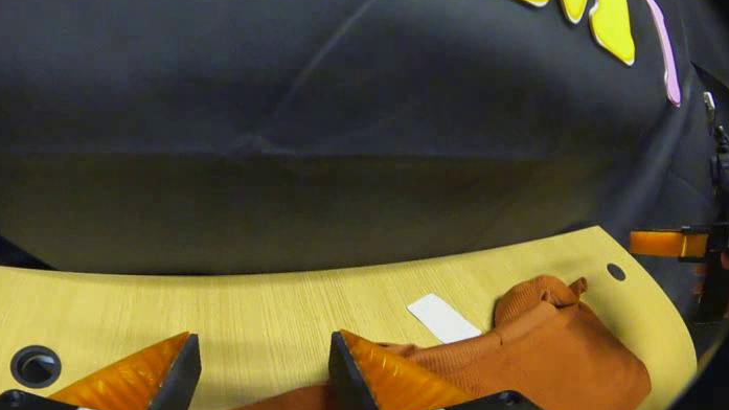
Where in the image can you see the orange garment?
(550, 350)

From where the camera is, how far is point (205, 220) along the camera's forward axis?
25.7cm

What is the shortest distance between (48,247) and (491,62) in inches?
17.91

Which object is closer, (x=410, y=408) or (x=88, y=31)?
(x=410, y=408)

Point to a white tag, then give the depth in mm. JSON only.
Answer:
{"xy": [442, 318], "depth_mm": 352}

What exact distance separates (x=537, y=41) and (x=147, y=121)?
0.340 meters

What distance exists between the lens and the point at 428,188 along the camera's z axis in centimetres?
32.0

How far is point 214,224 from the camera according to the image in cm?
26.4

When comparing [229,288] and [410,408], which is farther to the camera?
[229,288]

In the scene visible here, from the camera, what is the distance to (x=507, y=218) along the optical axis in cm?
42.6

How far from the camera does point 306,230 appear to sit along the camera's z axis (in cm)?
30.7

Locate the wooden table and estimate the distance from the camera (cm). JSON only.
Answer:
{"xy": [236, 310], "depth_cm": 29.9}

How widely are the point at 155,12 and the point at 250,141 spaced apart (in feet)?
0.393

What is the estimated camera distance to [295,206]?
279 millimetres

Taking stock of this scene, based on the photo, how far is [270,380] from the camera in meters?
0.242

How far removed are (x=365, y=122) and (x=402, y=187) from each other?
0.284 ft

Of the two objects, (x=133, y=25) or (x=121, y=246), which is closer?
(x=133, y=25)

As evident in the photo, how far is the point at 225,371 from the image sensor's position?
0.775 feet

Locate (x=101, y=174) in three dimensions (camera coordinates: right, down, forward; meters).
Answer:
(-0.187, -0.026, 0.186)

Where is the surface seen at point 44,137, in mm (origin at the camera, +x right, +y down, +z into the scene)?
(-212, -55, 145)
